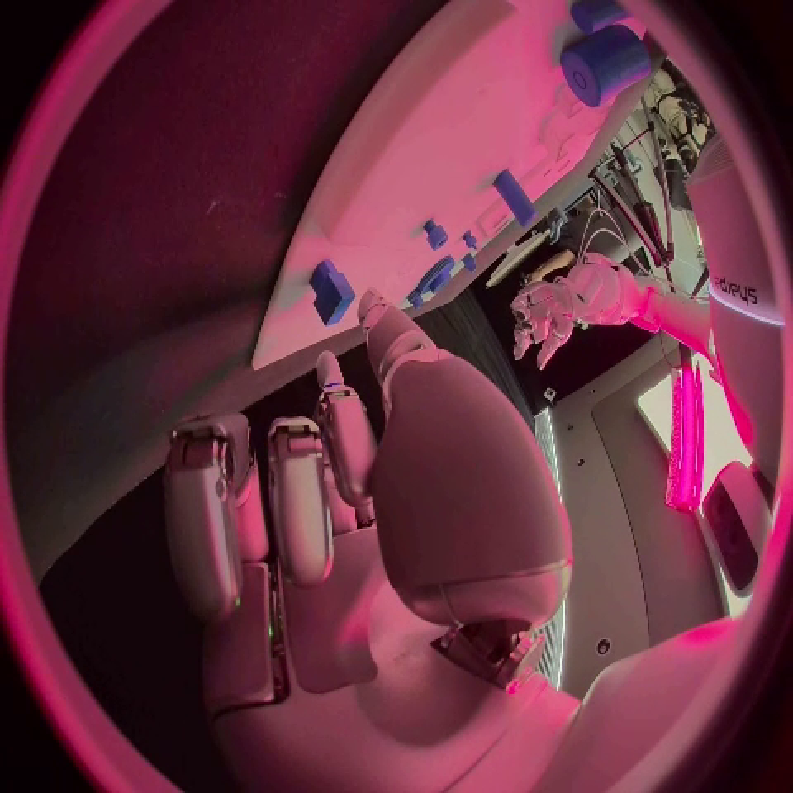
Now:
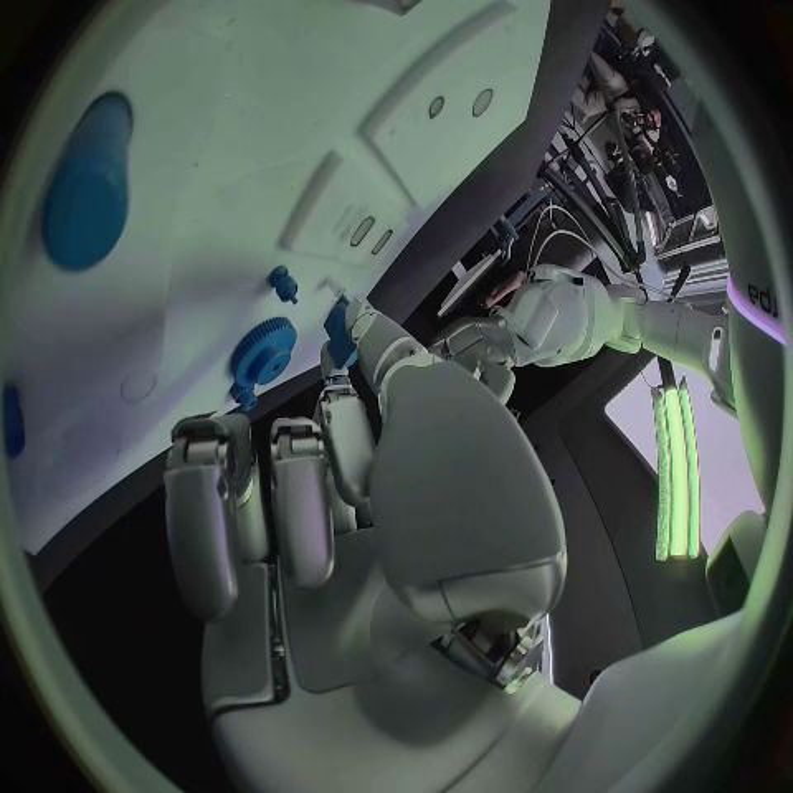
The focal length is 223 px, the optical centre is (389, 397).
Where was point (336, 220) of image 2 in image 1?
[492, 220]
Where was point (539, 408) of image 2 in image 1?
[575, 391]
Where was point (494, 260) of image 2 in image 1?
[543, 238]
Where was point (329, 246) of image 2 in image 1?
[483, 230]
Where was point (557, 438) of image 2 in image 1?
[589, 421]
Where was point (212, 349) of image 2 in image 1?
[422, 267]
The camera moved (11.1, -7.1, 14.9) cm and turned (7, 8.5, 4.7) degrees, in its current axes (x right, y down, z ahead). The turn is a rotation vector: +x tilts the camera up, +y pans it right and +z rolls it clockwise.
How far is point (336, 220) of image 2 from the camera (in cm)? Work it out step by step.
In image 1: (492, 220)
Lens distortion: too large to triangulate
Estimated depth ~ 11.6 cm
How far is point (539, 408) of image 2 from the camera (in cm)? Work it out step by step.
In image 1: (575, 391)
Lens distortion: too large to triangulate
Estimated depth ~ 271.0 cm
